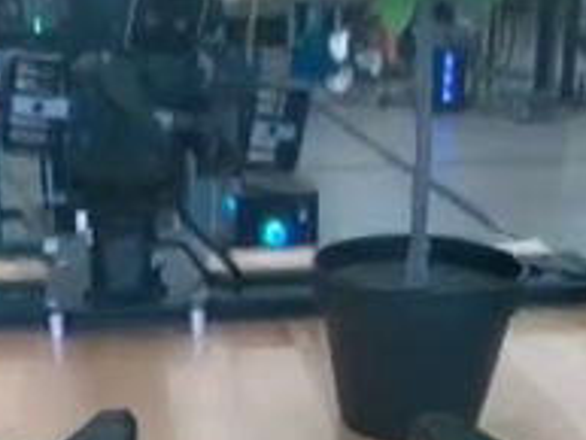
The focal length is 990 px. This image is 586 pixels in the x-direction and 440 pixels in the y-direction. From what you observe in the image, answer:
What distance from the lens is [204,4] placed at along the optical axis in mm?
601

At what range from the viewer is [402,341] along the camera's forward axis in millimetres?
530

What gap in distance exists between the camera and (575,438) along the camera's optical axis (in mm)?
581

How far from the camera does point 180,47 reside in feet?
1.97

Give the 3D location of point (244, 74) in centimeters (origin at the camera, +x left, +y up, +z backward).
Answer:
(3.1, 8.5, -59.9)

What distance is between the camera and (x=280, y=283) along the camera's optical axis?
31.94 inches

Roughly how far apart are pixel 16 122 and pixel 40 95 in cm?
2.1

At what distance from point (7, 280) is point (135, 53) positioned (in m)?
0.29

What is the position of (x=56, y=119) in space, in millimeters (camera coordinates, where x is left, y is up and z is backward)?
(137, 57, -565)

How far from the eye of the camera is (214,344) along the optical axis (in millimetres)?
721

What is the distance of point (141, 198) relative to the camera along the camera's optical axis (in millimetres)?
738

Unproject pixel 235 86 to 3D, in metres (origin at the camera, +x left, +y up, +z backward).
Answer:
(0.036, 0.078, -0.595)

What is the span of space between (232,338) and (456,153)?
4.02 metres

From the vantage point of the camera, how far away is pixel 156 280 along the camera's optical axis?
0.78m

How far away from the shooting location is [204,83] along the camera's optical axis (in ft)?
1.95
